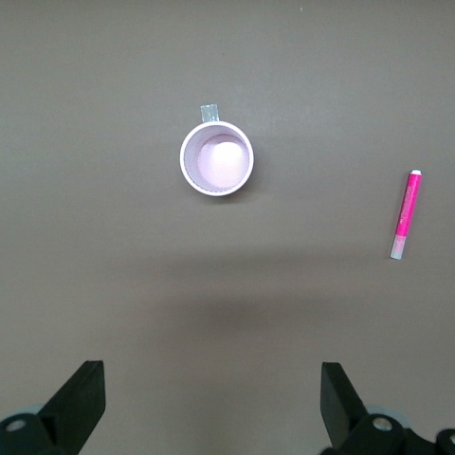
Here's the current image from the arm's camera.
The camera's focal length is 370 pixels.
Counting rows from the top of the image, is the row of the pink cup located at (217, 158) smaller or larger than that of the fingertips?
The row number is smaller for the pink cup located at (217, 158).
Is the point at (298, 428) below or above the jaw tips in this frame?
The point at (298, 428) appears below the jaw tips in the frame.
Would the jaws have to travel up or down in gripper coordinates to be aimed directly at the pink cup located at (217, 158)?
In the gripper frame, the vertical direction toward the pink cup located at (217, 158) is up.
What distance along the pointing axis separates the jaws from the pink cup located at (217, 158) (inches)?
For the fingertips to be even with the pink cup located at (217, 158), the arm must advance 15 inches.
